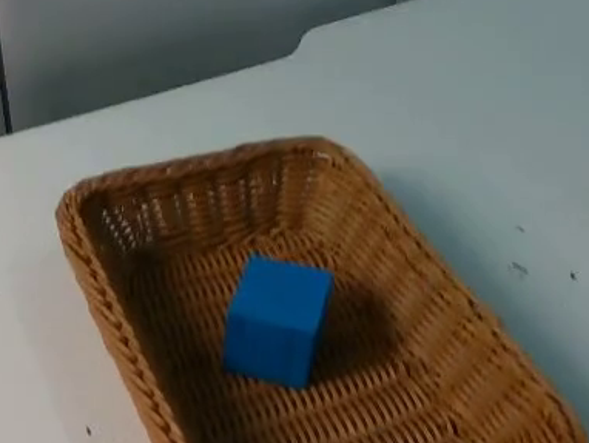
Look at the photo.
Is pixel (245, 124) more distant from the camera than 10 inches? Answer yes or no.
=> yes
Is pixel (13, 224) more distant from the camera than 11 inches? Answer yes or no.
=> yes
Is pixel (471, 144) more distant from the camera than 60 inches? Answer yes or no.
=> no
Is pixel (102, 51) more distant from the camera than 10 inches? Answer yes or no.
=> yes
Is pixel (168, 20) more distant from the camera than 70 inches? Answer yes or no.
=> no
